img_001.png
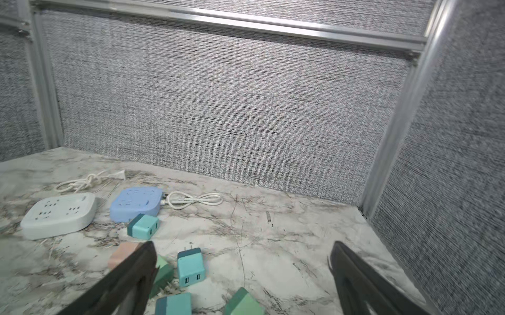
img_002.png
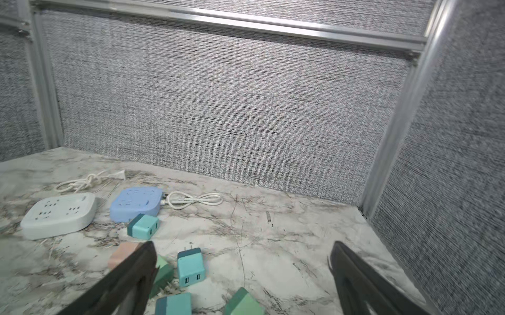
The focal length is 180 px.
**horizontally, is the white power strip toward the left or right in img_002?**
Left

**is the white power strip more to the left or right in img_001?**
Left

